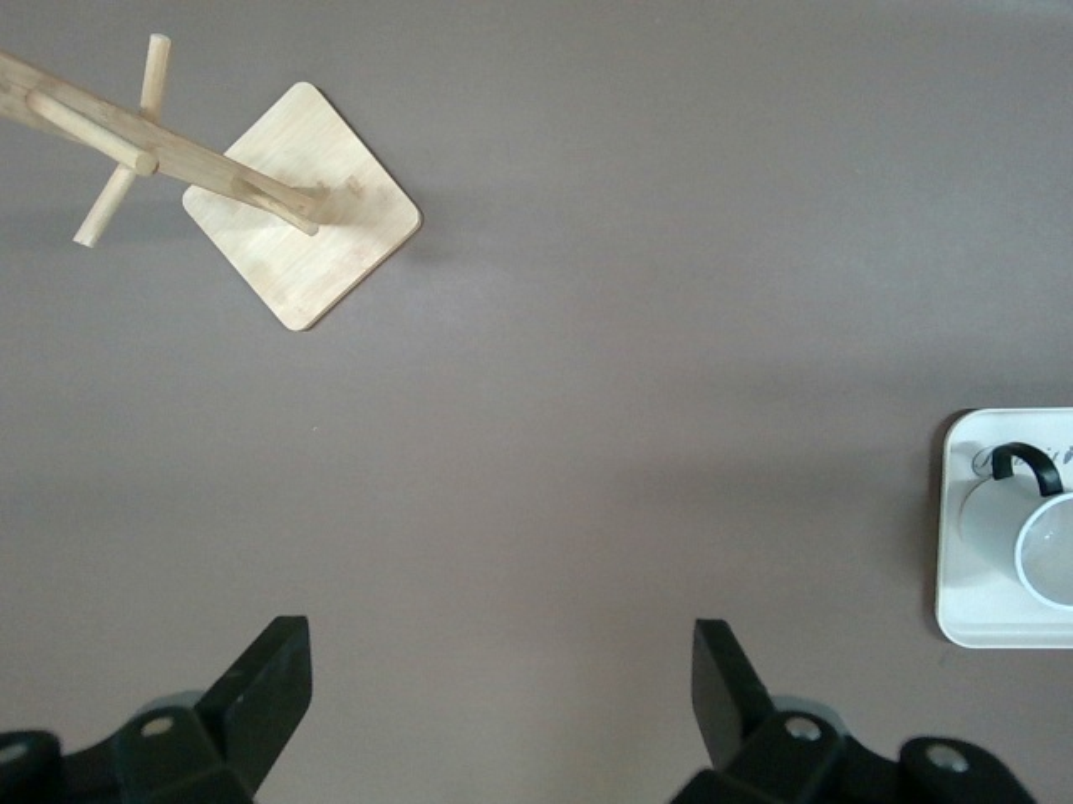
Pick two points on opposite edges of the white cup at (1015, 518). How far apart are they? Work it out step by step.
Actual size ≈ 11.1 cm
Opposite edges: (1015, 443), (1015, 580)
Size in pixels = 580 - 443 = 137 px
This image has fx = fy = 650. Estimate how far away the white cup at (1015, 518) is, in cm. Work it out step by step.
Depth = focal length · actual size / size in pixels = 650 · 11.1 / 137 = 52.7 cm
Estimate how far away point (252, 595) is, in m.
0.634
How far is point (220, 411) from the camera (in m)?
0.614
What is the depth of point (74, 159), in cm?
59.4
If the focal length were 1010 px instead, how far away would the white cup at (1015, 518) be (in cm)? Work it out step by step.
Depth = focal length · actual size / size in pixels = 1010 · 11.1 / 137 = 81.8 cm
